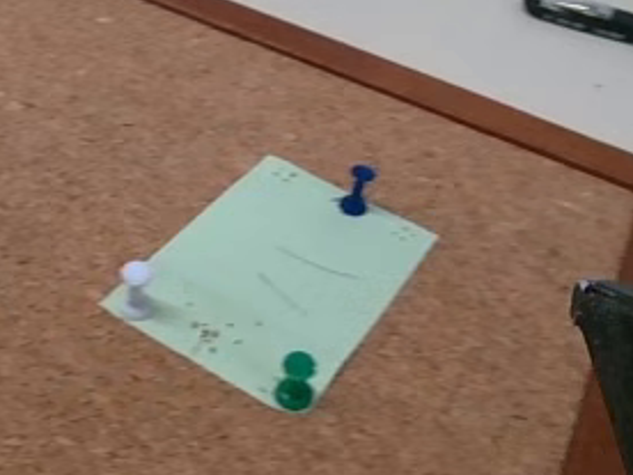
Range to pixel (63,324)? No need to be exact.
18 cm
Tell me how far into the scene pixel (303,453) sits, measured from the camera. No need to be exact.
17 cm
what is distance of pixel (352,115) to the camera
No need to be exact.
27 cm
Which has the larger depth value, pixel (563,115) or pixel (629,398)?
pixel (563,115)
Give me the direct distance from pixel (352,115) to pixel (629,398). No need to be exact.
18 cm
